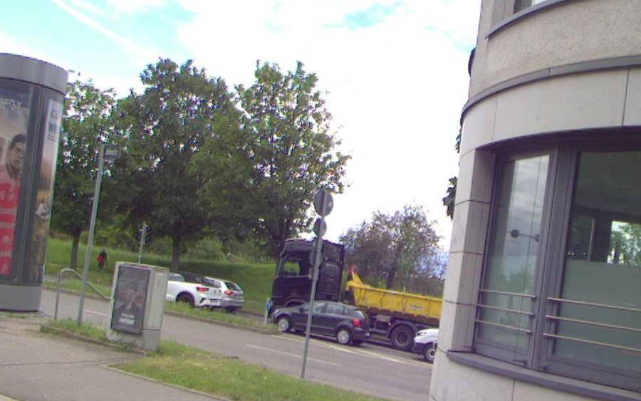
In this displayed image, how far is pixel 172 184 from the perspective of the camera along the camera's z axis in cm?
4101

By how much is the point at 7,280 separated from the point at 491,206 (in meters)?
10.7

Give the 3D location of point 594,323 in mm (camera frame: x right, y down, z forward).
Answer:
(2201, 940, 5417)

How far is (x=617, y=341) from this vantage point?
5436mm

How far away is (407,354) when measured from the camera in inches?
1035

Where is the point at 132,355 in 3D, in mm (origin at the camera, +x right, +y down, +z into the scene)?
(-2554, 2042, 9707)

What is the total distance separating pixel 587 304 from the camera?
558 centimetres

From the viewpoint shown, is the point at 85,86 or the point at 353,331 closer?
the point at 353,331

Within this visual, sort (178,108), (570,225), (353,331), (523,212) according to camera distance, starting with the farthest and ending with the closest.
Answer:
(178,108), (353,331), (523,212), (570,225)

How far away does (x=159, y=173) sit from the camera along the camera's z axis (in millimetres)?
41548

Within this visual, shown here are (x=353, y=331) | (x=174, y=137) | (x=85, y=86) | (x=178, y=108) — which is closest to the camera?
(x=353, y=331)

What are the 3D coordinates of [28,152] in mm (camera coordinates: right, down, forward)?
(-5640, -849, 14455)

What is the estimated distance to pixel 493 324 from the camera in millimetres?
6545

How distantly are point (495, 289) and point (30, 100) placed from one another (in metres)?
10.9

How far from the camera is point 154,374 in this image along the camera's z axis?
331 inches

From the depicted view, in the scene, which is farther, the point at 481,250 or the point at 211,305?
the point at 211,305

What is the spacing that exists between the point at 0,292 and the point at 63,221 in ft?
88.0

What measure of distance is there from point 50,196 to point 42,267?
139cm

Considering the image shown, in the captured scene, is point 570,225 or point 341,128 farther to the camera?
point 341,128

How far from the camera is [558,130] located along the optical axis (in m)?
5.85

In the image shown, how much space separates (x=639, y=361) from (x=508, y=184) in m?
2.37

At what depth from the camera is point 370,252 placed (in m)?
39.1

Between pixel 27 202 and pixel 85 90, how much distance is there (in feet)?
95.2
